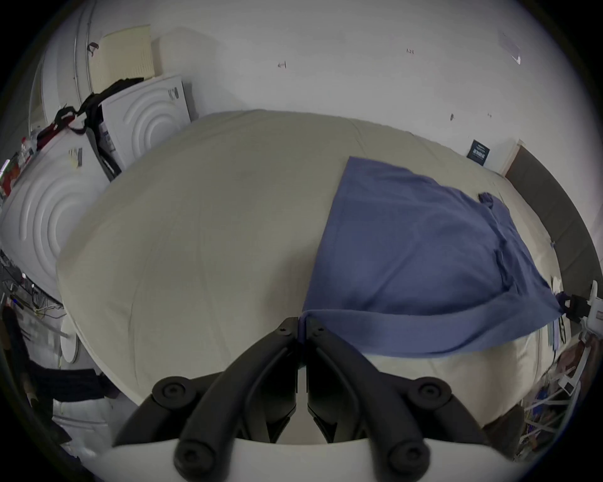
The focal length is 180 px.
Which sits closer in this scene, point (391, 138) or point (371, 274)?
point (371, 274)

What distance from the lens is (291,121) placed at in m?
0.62

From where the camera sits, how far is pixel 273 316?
0.659 feet

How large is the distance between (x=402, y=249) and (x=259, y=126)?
63.7 centimetres

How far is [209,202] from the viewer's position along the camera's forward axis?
0.31 m

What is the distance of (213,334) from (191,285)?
7.9cm

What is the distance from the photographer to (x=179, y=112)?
70.1 centimetres

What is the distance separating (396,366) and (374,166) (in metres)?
0.42

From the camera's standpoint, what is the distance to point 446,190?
36.4 centimetres

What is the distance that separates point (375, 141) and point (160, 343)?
761mm

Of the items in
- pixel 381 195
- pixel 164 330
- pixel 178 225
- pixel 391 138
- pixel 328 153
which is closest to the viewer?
pixel 164 330

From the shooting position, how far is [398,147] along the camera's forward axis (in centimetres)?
52.4

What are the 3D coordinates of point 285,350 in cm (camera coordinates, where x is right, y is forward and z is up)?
(-0.7, 7.4, -5.1)

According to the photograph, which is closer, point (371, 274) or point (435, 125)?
point (371, 274)

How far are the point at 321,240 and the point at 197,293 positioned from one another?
0.19m

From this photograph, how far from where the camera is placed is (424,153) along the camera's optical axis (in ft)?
1.75

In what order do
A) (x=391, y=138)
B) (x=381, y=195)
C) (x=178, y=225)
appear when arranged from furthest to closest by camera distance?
(x=391, y=138), (x=381, y=195), (x=178, y=225)

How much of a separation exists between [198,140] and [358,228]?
2.057 feet

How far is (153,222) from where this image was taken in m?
0.28

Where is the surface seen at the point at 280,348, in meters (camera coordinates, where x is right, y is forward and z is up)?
(-0.010, 0.073, -0.049)

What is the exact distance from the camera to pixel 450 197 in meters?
0.34

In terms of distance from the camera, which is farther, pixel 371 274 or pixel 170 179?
pixel 170 179

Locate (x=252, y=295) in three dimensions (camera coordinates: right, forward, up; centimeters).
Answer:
(-6.3, 21.5, -6.8)
